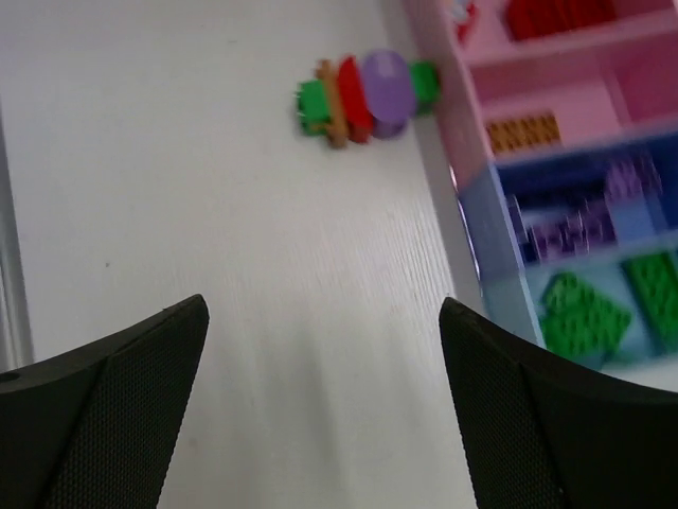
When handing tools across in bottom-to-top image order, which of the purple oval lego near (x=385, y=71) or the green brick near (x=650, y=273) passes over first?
The green brick.
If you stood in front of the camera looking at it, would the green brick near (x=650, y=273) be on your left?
Yes.
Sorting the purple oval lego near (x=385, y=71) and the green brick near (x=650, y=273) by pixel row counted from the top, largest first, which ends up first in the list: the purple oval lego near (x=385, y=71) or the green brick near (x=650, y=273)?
The green brick.
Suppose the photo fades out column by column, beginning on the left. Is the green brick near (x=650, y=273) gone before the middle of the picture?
No.
